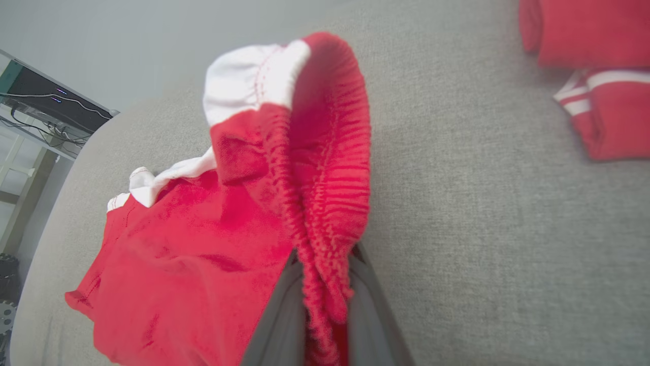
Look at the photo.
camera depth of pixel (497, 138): 4.9 inches
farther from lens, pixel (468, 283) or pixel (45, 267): pixel (45, 267)
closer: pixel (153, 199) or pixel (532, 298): pixel (532, 298)
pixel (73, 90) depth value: 29.5 inches
